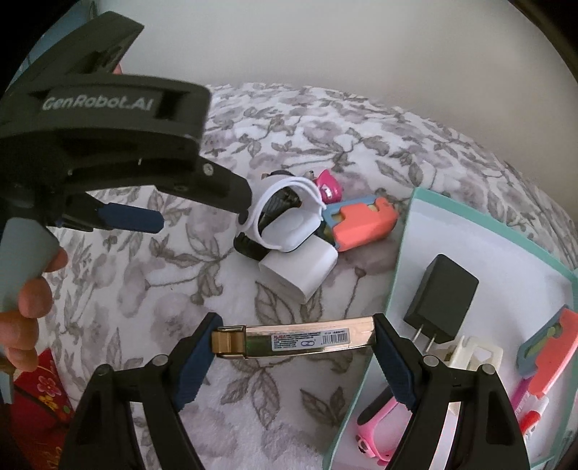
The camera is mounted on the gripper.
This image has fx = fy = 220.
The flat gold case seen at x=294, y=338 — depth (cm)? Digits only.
10
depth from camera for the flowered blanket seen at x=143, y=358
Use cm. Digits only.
15
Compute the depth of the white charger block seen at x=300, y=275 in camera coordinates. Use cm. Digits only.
15
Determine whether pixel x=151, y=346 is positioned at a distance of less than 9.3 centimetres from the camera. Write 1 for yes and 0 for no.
0
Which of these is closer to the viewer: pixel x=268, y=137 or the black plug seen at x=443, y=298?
black plug seen at x=443, y=298
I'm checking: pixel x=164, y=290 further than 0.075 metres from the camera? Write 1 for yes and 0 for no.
1
